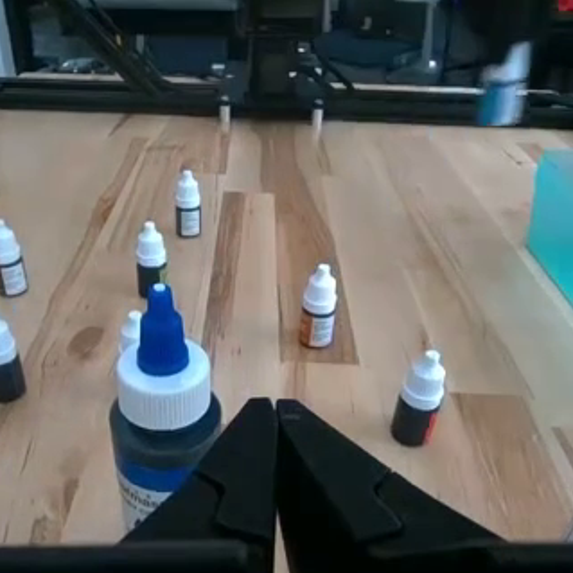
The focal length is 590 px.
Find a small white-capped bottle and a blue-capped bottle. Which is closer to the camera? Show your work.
Small white-capped bottle: at (318, 299), depth ≈ 31.6 cm
Blue-capped bottle: at (167, 408), depth ≈ 16.5 cm
Compare the depths: 16.5 < 31.6
Closer to the camera: blue-capped bottle
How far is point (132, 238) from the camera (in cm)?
43.9
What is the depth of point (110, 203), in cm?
49.0
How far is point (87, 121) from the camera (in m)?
0.677
